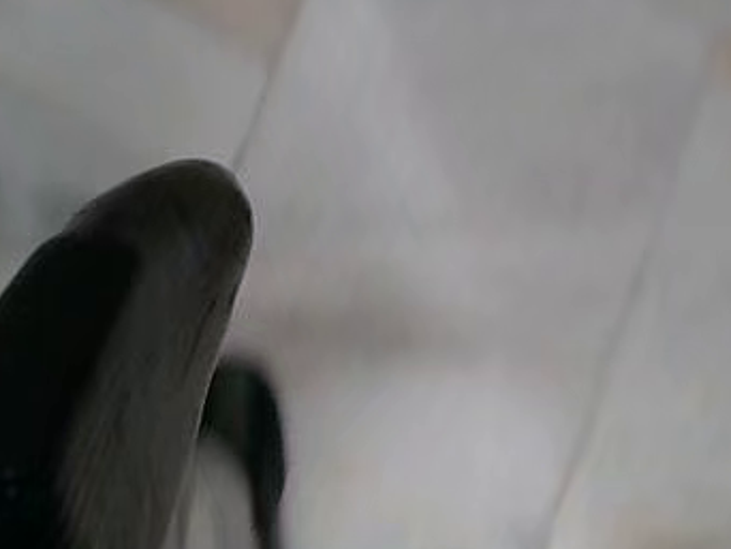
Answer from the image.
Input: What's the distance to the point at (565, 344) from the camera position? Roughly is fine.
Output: That's 0.66 metres.
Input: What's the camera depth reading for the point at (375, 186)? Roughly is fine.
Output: That's 0.66 metres.
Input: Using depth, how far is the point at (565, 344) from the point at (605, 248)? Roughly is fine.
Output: Approximately 0.08 metres.
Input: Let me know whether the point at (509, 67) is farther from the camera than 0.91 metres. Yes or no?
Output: No.
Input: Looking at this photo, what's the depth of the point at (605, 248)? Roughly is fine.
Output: It's about 0.66 metres away.
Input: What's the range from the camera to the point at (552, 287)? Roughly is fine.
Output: Approximately 0.66 metres.
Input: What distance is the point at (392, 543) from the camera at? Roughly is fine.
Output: The point at (392, 543) sits about 0.67 metres away.
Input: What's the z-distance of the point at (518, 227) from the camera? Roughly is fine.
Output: Roughly 0.66 metres from the viewpoint.
